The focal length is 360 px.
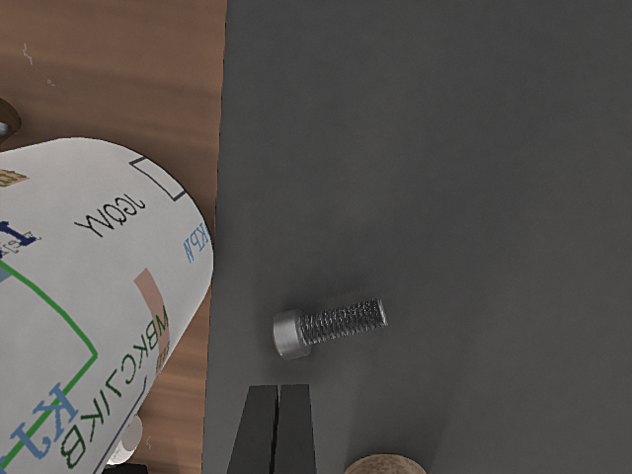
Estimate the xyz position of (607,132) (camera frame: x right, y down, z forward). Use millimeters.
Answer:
(63, -22, 77)

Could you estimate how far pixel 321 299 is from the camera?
0.10 m

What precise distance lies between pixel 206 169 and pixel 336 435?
0.317ft

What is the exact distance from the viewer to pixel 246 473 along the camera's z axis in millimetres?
80

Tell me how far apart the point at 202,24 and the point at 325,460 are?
13.6cm

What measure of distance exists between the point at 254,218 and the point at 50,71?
2.10 inches

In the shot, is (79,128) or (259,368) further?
(259,368)

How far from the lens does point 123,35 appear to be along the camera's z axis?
74 mm

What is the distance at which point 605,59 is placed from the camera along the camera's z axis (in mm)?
72

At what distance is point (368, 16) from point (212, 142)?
0.137 feet

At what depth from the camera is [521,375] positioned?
10.6cm

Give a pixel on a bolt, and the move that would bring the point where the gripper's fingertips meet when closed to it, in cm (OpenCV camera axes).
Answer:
(323, 326), offset (1.2, -2.5, -1.3)

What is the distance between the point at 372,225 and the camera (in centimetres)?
8.9

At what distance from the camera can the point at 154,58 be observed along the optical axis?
0.07 m

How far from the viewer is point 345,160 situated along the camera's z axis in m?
0.08

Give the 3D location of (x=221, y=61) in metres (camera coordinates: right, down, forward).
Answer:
(-0.020, -0.037, 0.075)

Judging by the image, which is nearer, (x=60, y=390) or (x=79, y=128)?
(x=60, y=390)

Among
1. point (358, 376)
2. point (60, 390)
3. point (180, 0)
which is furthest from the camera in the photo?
point (358, 376)
